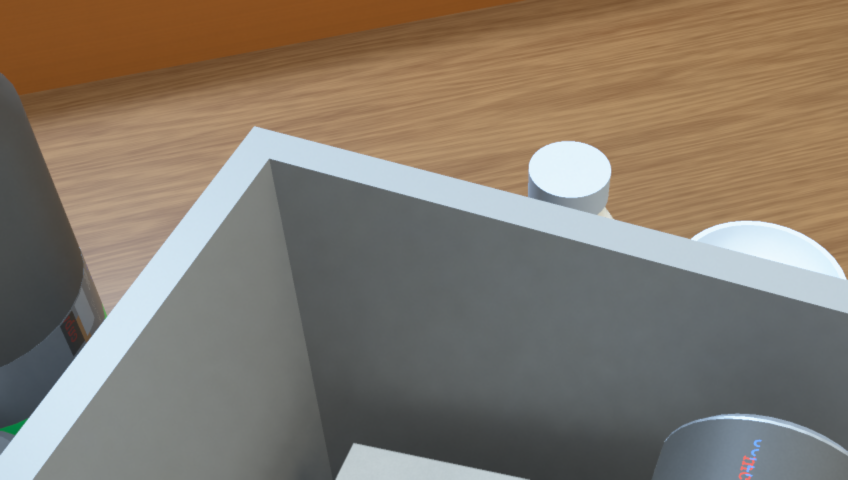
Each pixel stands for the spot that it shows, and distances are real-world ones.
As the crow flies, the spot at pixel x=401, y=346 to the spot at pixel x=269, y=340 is five centimetres.
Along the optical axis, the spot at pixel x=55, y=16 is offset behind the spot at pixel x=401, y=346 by thirty centimetres.
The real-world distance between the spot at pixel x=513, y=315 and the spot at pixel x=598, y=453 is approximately eight centimetres.
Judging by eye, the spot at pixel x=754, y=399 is thirty-six centimetres from the camera.
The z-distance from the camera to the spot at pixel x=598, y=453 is forty-two centimetres.
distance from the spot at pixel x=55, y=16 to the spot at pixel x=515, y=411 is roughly forty-five centimetres
